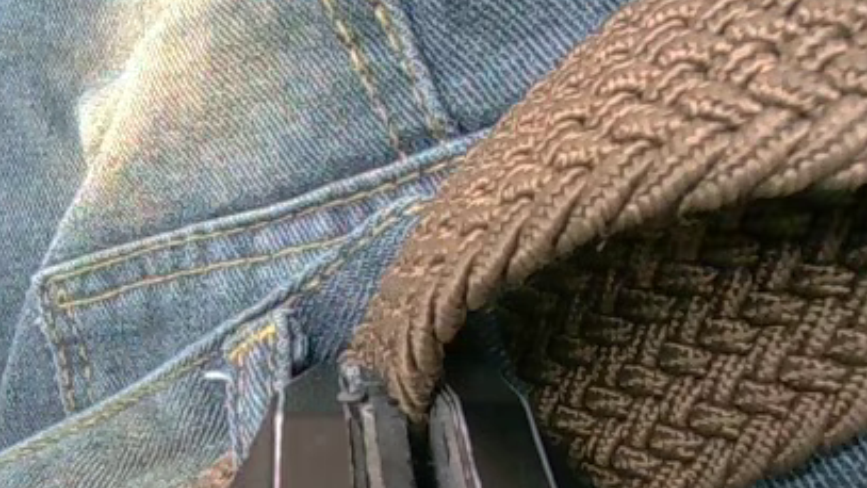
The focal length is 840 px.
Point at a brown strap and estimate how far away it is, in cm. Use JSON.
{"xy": [838, 52], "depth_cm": 6.3}
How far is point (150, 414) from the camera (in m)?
0.134
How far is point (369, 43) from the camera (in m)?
0.109
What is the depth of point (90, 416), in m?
0.141
